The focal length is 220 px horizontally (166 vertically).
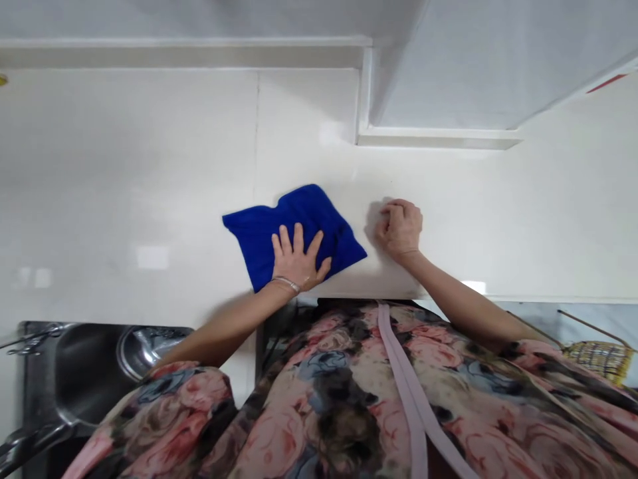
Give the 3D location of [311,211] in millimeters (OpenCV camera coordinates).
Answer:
(-14, -73, 421)

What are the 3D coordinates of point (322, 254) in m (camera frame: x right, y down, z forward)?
(0.007, 0.038, 0.418)

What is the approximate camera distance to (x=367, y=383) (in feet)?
0.626

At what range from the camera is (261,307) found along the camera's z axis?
360 millimetres

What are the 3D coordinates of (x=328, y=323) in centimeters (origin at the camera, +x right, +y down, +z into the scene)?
(1.6, 18.2, 35.8)

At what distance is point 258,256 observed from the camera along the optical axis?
0.417m

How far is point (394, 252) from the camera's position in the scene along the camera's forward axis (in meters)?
0.385

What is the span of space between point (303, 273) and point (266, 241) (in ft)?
0.357

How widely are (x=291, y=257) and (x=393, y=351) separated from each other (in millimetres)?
251

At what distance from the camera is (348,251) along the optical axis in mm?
416

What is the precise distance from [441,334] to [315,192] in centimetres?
35.3

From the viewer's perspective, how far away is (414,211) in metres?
0.383

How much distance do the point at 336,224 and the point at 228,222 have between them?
8.09 inches

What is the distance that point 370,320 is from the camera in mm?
328

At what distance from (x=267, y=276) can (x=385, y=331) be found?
0.779ft

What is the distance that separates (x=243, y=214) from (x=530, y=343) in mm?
481

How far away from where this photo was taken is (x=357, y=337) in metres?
0.280

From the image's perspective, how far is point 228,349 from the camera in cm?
31.4
